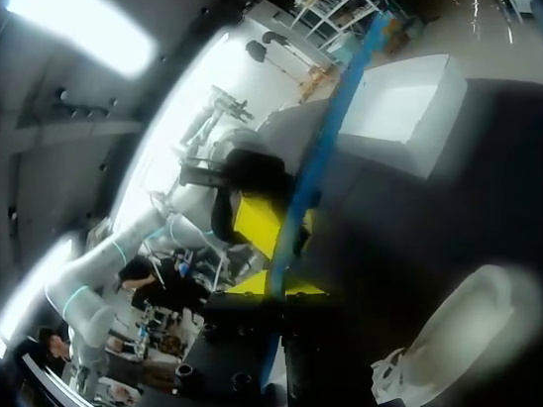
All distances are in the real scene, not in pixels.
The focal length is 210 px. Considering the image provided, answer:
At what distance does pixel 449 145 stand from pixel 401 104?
0.129 meters

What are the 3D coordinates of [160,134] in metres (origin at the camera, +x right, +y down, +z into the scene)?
(-2.323, -1.410, 3.734)

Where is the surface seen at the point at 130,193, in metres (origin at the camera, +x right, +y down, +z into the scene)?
(-2.864, -0.172, 3.549)

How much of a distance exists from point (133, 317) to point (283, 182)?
4.986 meters

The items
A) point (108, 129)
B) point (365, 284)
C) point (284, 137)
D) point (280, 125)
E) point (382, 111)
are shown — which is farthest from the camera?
point (108, 129)

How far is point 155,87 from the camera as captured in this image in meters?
3.383

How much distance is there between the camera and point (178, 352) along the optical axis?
117.66 inches

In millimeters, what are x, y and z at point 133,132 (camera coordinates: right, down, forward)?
(-2785, -1392, 3356)

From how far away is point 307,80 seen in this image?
13.518ft

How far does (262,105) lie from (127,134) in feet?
9.748

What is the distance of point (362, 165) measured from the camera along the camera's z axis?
1.697 feet

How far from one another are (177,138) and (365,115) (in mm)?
1242

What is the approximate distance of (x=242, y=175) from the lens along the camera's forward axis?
0.186 metres

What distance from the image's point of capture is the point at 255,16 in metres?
3.295

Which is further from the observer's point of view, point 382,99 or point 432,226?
point 382,99

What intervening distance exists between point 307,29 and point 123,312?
7.580 meters

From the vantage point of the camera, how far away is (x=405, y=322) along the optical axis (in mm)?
229

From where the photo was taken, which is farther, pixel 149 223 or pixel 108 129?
pixel 108 129

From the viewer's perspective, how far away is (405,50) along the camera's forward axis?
5.989 feet

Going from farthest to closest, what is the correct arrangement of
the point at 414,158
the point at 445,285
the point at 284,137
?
the point at 284,137
the point at 414,158
the point at 445,285

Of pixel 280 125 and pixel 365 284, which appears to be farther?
pixel 280 125

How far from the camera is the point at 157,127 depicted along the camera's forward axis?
3692mm

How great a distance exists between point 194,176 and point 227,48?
4739 mm
